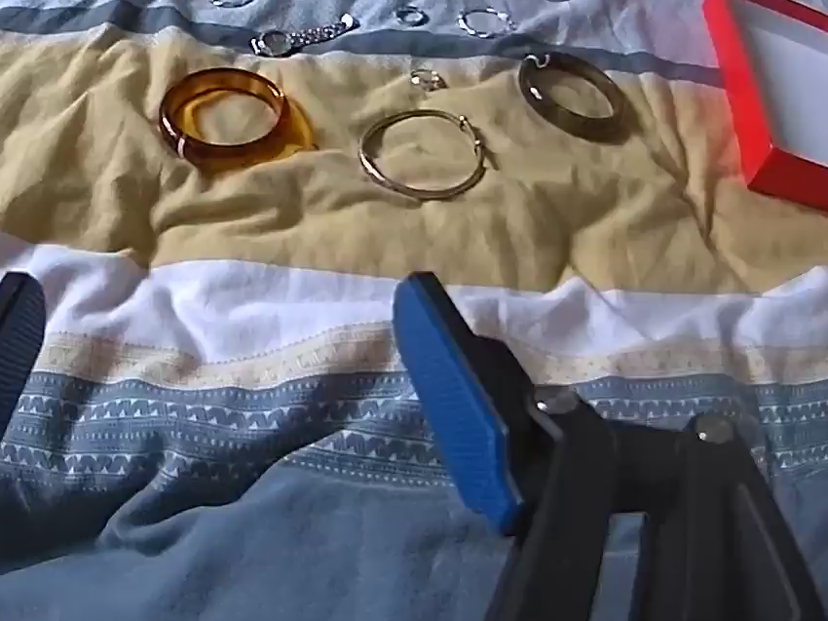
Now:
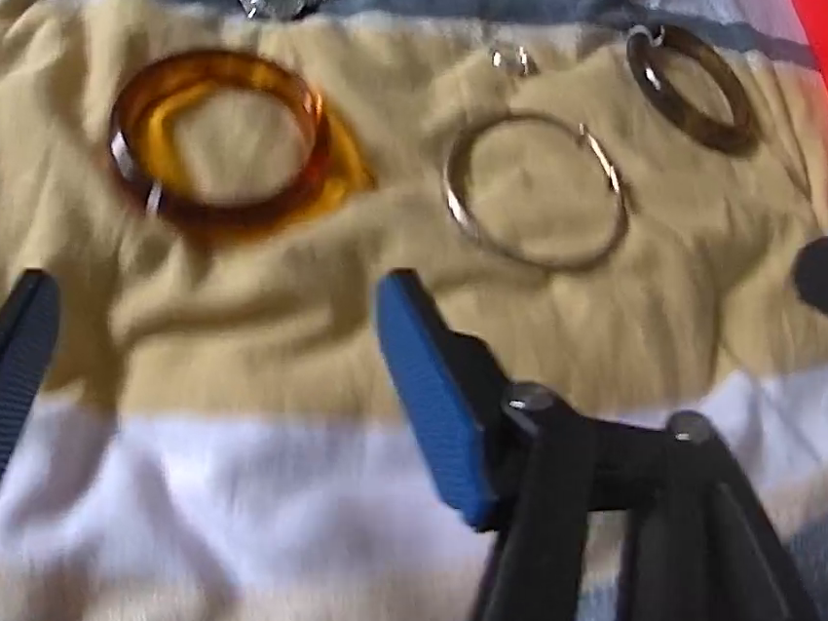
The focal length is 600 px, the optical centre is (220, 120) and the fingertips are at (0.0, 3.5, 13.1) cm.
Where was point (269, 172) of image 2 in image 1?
[251, 136]
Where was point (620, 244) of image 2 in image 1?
[474, 185]
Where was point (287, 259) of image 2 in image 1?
[253, 178]
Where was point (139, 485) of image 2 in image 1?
[155, 298]
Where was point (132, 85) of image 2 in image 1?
[175, 88]
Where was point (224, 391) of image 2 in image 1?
[211, 249]
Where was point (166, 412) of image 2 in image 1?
[177, 262]
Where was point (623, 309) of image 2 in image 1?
[471, 222]
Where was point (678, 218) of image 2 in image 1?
[527, 174]
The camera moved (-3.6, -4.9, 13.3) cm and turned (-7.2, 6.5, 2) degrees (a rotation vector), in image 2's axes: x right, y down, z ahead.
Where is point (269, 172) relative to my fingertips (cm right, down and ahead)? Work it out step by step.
In image 1: (251, 136)
Lens distortion: small
With the camera's turn undone = (251, 136) rotated by (7.2, -6.5, -2) degrees = (182, 60)
Disparity in y = 60 - 172 = -112 px
Pixels from centre = 60 - 120 = -60 px
Depth = (focal length * move down - pixels from centre * move ahead) / disparity = (600 * (-4.9) - (-60) * 13.3) / (-112) = (-2940 - (-798)) / (-112) = -2142 / (-112) = 19.1 cm
Right of the camera = (x - centre x) * depth / focal length = (269 - 220) * 19.1 / 600 = 1.6 cm
Down from the camera = (y - centre y) * depth / focal length = (172 - 120) * 19.1 / 600 = 1.7 cm
Offset = (right, down, depth) - fingertips = (1.6, 1.7, 19.1) - (0.0, 3.5, 13.1) = (1.6, -1.8, 6.0) cm
If I closed now, would that point be between the fingertips? no
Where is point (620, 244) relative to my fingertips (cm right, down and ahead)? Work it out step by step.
In image 1: (474, 185)
Lens distortion: too large to triangulate
Depth ≈ 16.2 cm
Right of the camera ≈ 13.1 cm
Down from the camera ≈ 4.1 cm
Offset = (right, down, depth) - fingertips = (13.1, 4.1, 16.2) - (0.0, 3.5, 13.1) = (13.1, 0.6, 3.1) cm
If I closed now, would that point be between the fingertips? no
